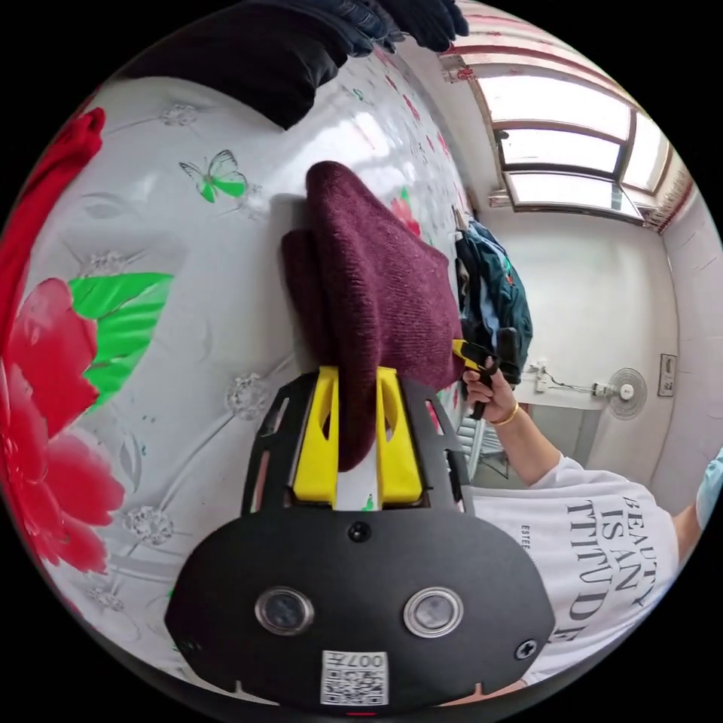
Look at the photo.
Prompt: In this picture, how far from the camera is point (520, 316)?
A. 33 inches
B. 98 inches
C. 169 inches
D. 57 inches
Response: A

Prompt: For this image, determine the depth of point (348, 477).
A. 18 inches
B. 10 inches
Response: B

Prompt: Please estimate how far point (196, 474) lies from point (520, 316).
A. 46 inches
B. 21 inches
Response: A

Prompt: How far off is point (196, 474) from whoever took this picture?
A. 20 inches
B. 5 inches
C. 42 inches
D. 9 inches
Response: B

